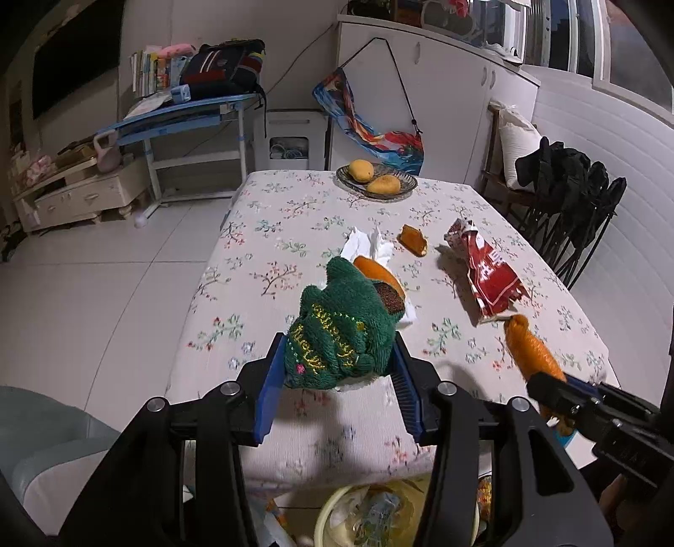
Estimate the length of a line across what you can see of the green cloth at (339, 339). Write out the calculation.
Actual size ≈ 5.8 cm
Edges: (325, 390), (360, 271)
Size in pixels = √((360 − 325)² + (390 − 271)²) = 124 px
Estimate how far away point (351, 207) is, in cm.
39.5
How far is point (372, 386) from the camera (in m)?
0.180
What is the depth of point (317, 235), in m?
0.330
